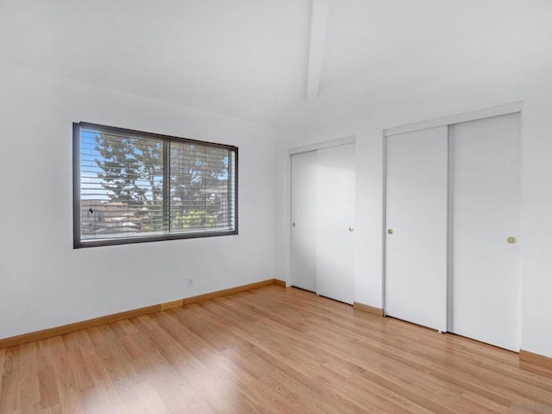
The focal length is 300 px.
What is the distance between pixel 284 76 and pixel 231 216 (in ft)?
6.38

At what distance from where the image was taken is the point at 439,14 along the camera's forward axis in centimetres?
245

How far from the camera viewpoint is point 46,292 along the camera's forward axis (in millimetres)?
2725

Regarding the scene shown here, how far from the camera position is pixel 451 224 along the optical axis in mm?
2877

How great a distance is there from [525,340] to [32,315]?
417 centimetres

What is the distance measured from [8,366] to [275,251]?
3.16m

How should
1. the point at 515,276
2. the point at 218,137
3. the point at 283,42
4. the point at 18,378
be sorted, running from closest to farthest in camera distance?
the point at 18,378, the point at 515,276, the point at 283,42, the point at 218,137

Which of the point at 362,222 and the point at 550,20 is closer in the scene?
the point at 550,20

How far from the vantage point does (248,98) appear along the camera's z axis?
379 centimetres

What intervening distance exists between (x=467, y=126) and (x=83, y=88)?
3691 millimetres

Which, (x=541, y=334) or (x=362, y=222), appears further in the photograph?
(x=362, y=222)

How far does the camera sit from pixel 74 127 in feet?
9.47

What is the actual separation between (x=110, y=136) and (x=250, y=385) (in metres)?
2.74

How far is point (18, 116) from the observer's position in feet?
8.52

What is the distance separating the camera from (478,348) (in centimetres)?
258

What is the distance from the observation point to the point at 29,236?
265 cm

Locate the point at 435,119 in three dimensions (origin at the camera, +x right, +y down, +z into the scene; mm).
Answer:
(1554, -856, 2898)

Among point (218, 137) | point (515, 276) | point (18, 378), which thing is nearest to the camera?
point (18, 378)

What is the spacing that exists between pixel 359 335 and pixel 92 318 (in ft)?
8.61

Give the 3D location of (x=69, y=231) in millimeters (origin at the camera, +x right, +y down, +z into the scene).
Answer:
(-1977, 237, 2839)

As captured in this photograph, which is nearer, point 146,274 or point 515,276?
point 515,276

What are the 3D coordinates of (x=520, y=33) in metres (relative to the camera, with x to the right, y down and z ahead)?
(1.91, -1.35, 2.33)

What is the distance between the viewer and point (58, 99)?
278 centimetres
